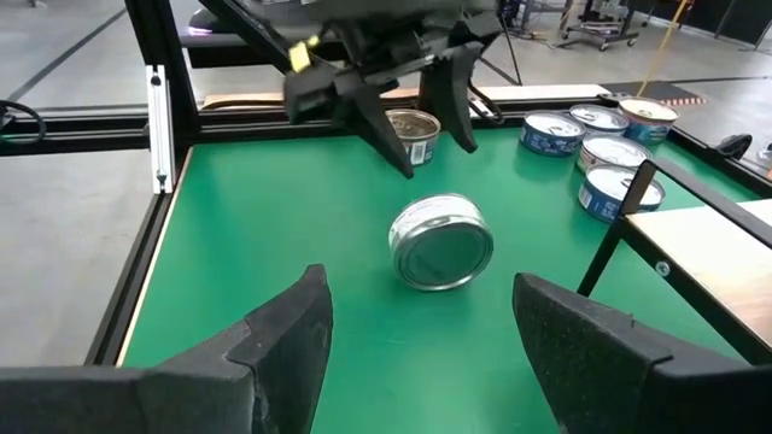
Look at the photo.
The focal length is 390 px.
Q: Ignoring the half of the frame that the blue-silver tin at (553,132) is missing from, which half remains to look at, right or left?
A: Right
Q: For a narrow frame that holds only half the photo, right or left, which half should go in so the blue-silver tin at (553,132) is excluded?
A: Left
